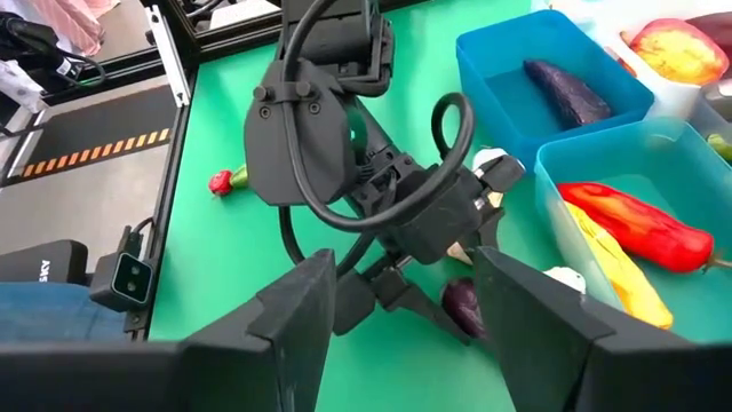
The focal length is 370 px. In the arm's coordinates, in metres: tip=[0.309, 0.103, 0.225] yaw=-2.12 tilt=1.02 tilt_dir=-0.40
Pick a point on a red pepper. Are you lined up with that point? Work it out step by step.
Red pepper: at (652, 235)
Spot straight below the gripper: (443, 402)
Offset right in the picture ≈ 0.180 m
Offset up in the picture ≈ 0.110 m
Picture right, in the arm's axes = (cos(yaw), sin(yaw)) = (cos(-2.12), sin(-2.12)) = (-0.522, -0.853)
Picture up, in the arm's axes = (-sin(yaw), cos(yaw)) = (0.853, -0.522)
Move = offset right · picture right + offset up · picture up = 0.180 · (-0.522, -0.853) + 0.110 · (0.853, -0.522) = (0.000, -0.211) m
Goal = tip + move = (0.309, 0.103) + (0.000, -0.211) = (0.309, -0.108) m
Length of the move = √(0.000² + (-0.211)²) = 0.211 m
Lined up (within 0.02 m)? 0.211 ≥ 0.02, so no
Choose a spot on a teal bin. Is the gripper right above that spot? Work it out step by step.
Teal bin: at (649, 158)
Spot straight below the gripper: (443, 402)
Offset right in the picture ≈ 0.212 m
Offset up in the picture ≈ 0.193 m
Picture right, in the arm's axes = (cos(yaw), sin(yaw)) = (cos(-2.12), sin(-2.12)) = (-0.522, -0.853)
Picture up, in the arm's axes = (-sin(yaw), cos(yaw)) = (0.853, -0.522)
Move = offset right · picture right + offset up · picture up = 0.212 · (-0.522, -0.853) + 0.193 · (0.853, -0.522) = (0.054, -0.282) m
Goal = tip + move = (0.309, 0.103) + (0.054, -0.282) = (0.363, -0.179) m
Length of the move = √(0.054² + (-0.282)²) = 0.287 m
Lined up (within 0.02 m)? 0.287 ≥ 0.02, so no
